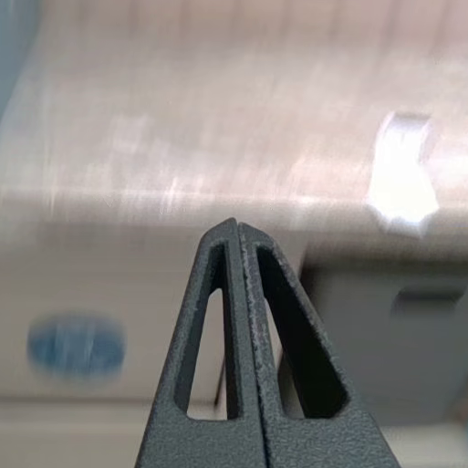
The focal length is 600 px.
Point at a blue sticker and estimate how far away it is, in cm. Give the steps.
Location: (74, 341)
Edge pixels: (27, 347), (124, 347)
Apparent size = 124 − 27 = 97 px
Real size ≈ 10.0 cm
Distance from the camera = focal length × real size / apparent size = 600 × 10.0 / 97 = 61.9 cm
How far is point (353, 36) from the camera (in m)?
0.912
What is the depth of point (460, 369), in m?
0.758
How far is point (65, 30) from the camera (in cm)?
85.4
